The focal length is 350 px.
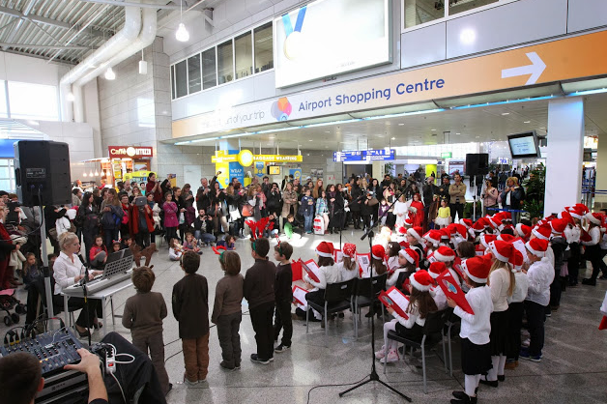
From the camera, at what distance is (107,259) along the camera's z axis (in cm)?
418

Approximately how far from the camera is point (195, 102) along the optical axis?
15.0 m

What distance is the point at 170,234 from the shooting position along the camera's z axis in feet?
31.9

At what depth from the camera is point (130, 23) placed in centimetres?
1227

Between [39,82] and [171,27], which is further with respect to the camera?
[39,82]

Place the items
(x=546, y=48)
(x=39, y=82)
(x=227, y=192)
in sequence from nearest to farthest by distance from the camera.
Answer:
(x=546, y=48)
(x=227, y=192)
(x=39, y=82)

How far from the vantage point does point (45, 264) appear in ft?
12.3

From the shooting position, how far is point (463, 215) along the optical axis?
1148cm

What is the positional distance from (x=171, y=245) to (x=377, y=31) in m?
7.58

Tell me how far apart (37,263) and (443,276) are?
642cm

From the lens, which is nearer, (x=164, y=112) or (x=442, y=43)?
(x=442, y=43)

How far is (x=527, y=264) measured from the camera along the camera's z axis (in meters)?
4.18

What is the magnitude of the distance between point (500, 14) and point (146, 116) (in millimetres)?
14993

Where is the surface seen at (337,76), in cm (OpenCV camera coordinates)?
(98, -356, 984)

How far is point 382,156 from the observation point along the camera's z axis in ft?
47.0

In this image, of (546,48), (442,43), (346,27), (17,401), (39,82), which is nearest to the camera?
(17,401)

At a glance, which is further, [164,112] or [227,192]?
[164,112]

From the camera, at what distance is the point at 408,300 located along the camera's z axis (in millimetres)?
3530

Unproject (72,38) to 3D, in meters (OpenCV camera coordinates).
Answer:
(-9.74, -6.93, 14.70)

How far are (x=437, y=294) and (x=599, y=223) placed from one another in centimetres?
468

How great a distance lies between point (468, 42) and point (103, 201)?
8969 mm

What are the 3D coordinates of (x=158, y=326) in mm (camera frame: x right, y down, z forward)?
(-1359, 1160, 3251)

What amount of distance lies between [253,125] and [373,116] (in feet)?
14.6
